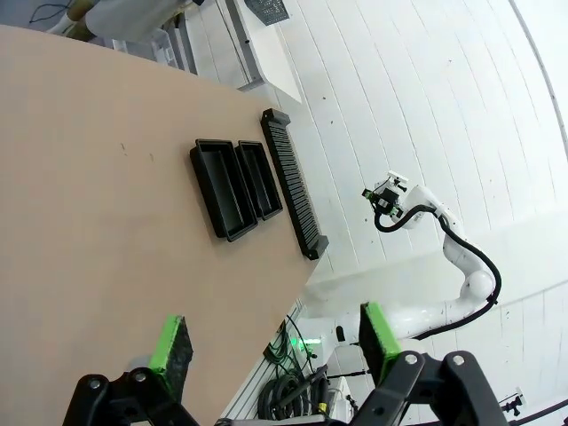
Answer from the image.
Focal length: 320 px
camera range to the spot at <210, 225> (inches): 21.9
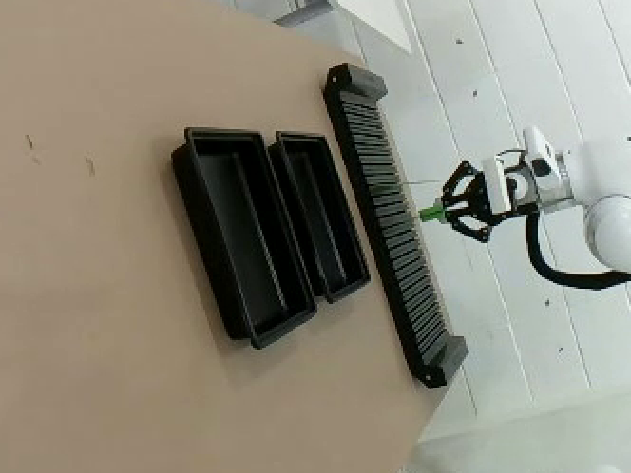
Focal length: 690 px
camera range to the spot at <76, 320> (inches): 16.4
